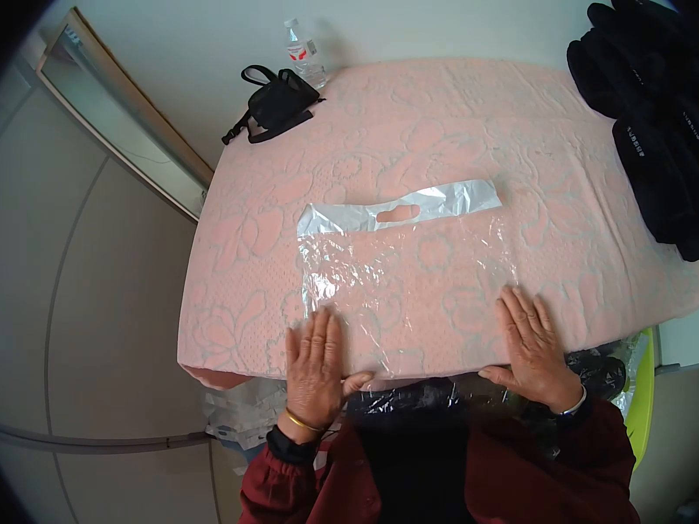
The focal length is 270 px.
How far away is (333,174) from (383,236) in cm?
17.2

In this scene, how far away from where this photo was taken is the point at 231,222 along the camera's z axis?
49.2 cm

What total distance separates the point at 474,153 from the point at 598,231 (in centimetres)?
27.0

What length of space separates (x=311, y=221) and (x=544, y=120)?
55.5 centimetres

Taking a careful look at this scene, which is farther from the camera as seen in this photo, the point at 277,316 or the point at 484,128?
the point at 484,128

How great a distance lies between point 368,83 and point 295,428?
0.739 metres

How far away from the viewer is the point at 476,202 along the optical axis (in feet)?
1.143

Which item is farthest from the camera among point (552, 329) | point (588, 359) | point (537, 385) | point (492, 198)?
point (588, 359)

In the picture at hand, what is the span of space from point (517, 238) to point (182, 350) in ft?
1.991

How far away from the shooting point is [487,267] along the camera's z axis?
0.344 meters

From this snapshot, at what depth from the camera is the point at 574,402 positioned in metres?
0.213

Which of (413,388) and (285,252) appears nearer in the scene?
(413,388)

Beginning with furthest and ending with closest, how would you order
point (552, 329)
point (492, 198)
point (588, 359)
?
point (588, 359) > point (492, 198) > point (552, 329)

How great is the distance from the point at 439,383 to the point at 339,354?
5.62 inches

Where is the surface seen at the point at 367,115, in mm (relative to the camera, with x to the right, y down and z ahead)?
(37, -320, 522)

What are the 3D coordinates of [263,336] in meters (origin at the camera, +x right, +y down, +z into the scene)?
(-0.132, 0.114, 0.387)

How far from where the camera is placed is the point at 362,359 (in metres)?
0.342

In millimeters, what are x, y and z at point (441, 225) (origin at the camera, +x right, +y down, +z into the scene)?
(137, -55, 382)

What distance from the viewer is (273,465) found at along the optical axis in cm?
27.0

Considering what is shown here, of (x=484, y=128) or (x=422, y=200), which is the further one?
(x=484, y=128)

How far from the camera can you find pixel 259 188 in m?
0.509

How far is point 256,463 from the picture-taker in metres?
0.280

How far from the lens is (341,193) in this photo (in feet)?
1.491
